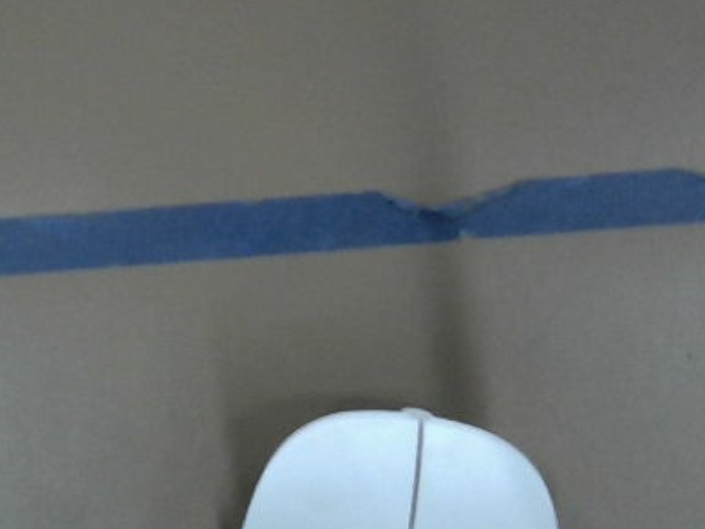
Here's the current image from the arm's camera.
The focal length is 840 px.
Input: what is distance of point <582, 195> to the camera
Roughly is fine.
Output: 15 cm, roughly.
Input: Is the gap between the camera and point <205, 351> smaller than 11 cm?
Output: no
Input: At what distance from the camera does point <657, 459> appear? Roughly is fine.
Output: Around 16 cm.
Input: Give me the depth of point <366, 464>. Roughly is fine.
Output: I'd estimate 14 cm.
